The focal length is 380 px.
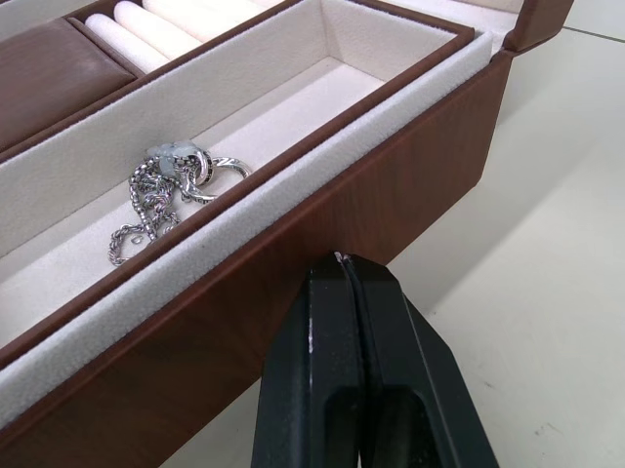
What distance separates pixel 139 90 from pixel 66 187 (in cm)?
4.1

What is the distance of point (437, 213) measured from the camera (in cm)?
13.6

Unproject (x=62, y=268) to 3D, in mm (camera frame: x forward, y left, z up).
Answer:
(124, 81, -12)

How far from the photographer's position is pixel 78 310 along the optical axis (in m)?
0.070

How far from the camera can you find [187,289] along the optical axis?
7.9 centimetres

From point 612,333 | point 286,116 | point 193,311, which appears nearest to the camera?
point 193,311

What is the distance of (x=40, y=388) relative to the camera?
0.069 meters

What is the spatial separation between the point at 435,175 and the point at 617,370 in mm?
75

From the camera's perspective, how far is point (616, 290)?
4.70 inches

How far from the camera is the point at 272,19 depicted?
0.139 m

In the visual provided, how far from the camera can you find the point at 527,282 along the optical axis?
0.413 feet

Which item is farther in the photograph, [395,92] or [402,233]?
[402,233]

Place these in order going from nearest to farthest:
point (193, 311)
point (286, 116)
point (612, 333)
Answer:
point (193, 311) → point (612, 333) → point (286, 116)

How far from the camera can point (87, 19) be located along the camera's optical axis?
167 mm

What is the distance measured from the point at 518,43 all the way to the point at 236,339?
111mm

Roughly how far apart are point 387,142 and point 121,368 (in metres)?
0.077

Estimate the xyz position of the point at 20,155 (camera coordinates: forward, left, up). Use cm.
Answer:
(11.3, 8.7, 2.3)

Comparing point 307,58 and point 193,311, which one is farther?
point 307,58

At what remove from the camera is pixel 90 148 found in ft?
0.405

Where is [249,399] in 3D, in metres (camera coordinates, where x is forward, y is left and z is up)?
(0.113, 0.018, -0.050)

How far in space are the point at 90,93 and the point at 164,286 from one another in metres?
0.091

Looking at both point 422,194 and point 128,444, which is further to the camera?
point 422,194

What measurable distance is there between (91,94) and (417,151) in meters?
0.108
